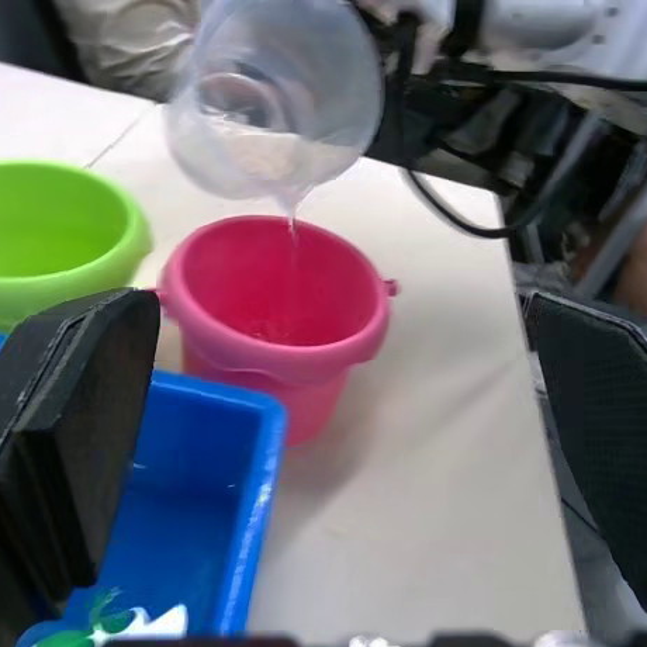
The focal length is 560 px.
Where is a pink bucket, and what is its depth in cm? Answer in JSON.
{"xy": [277, 310], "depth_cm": 33.6}
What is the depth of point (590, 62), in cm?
28.4
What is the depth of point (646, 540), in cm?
6.7
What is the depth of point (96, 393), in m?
0.068
